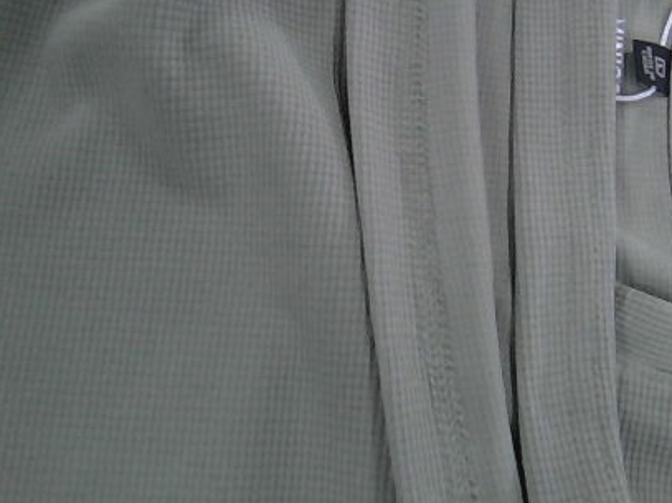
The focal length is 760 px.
distance camera to the surface at 261,436 = 8in.
the surface at 202,178 camera depth = 8in.
distance between the surface at 116,84 and the surface at 261,436 = 4in.
depth to the surface at 116,84 = 8in.
